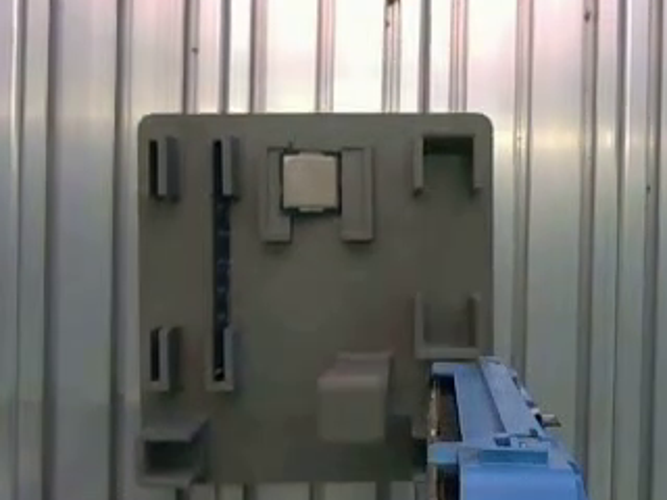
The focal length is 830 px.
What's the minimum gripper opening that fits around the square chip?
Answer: 1.3 in.
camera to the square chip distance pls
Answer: 18.8 in.
